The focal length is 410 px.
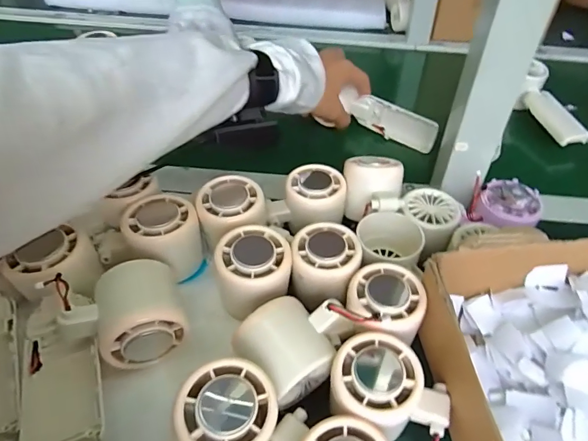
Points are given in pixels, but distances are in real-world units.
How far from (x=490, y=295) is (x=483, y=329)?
0.03 meters

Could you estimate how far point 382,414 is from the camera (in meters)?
0.23

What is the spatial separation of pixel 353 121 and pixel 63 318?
0.40 m

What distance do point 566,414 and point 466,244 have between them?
0.12m

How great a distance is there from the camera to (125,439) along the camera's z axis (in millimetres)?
270

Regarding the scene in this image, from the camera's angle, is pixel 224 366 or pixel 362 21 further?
pixel 362 21

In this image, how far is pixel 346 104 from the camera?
52.6 centimetres

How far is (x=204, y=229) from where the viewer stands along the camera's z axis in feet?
1.14

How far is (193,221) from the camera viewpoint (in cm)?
33.6

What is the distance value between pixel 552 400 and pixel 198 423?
0.714 ft

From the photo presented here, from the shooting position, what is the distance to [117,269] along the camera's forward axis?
29.5cm

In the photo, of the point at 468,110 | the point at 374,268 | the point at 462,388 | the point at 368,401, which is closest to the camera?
the point at 368,401

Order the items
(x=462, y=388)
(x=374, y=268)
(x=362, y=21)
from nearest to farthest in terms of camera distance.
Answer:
(x=462, y=388) < (x=374, y=268) < (x=362, y=21)

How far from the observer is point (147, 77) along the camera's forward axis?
0.949 feet

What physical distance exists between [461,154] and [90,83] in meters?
0.30

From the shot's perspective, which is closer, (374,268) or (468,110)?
(374,268)

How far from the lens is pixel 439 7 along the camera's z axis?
2.280 ft

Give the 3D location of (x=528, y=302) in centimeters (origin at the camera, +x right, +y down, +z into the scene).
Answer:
(18.4, 6.5, 30.8)

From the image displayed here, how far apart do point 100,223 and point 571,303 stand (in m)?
0.38

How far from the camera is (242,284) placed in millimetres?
290

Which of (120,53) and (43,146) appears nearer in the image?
(43,146)

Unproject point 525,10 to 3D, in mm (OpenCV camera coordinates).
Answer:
(166, -150, 280)

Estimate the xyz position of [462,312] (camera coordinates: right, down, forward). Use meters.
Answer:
(0.136, 0.074, 0.320)
